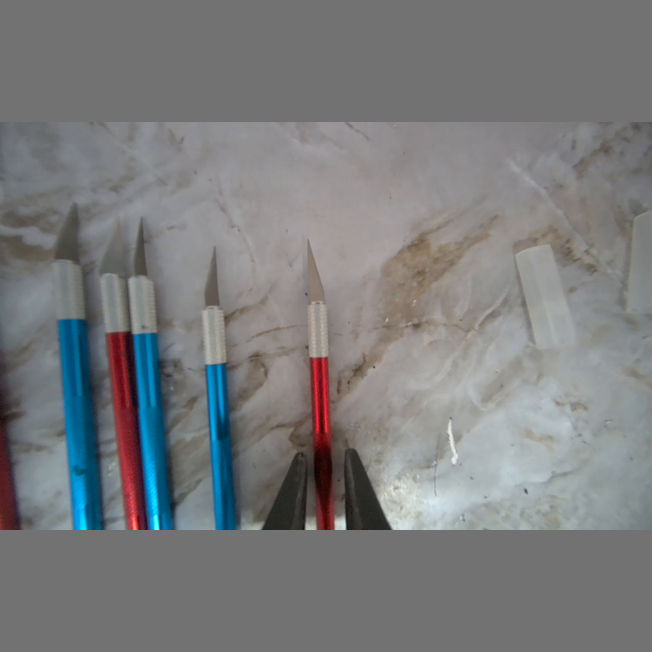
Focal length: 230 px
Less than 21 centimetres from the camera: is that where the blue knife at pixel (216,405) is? Yes
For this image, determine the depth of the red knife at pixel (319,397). 9.5 centimetres
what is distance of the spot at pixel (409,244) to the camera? 9.9 centimetres
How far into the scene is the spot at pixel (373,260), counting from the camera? 9.8 centimetres
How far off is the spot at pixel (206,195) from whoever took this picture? 9.4 centimetres
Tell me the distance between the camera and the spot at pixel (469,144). 10.0 centimetres
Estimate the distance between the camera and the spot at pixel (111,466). 9.4 centimetres
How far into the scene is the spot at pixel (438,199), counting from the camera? 9.9 centimetres
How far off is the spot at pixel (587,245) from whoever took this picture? 10.3 centimetres
